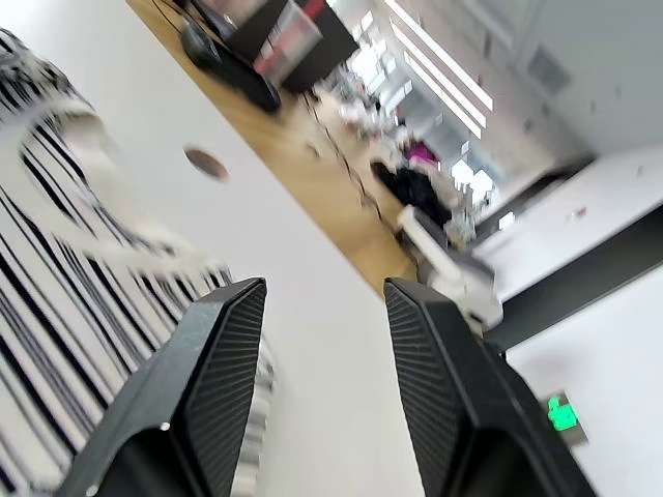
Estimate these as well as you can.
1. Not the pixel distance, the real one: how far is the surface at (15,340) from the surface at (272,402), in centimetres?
Approximately 12.9cm.
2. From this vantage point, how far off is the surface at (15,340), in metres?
Depth: 0.124m.
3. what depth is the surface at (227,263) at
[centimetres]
The depth is 25.1cm.
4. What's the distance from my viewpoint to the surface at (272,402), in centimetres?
It's roughly 19.8cm from the lens.
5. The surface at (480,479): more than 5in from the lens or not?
nope
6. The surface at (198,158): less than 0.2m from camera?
nope
